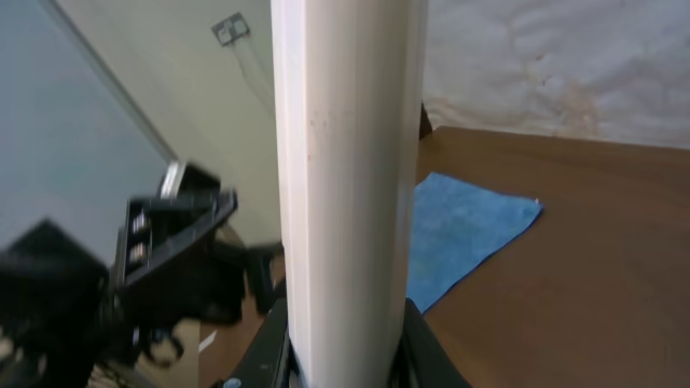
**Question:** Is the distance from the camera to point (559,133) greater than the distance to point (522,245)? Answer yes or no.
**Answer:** Yes.

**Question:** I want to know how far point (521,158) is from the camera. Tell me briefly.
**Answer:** The depth is 0.671 metres.

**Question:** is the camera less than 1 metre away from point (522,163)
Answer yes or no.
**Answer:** Yes.

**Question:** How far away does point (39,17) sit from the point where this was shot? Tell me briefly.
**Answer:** Estimated at 1.122 metres.

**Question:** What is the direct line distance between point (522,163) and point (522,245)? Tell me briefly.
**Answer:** Close to 0.222 metres.

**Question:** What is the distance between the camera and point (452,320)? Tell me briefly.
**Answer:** The camera is 0.458 metres from point (452,320).

